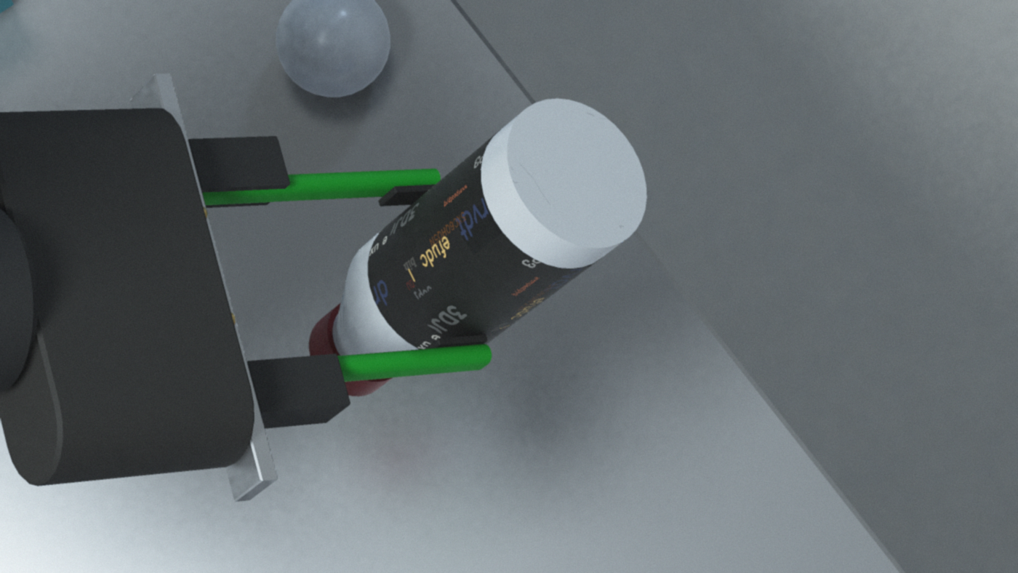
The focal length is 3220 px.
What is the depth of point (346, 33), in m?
1.185
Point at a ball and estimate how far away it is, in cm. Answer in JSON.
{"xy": [333, 44], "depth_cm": 118.4}
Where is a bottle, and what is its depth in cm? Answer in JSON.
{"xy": [491, 237], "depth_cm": 95.7}
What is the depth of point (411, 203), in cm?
101.8
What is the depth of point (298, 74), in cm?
119.4
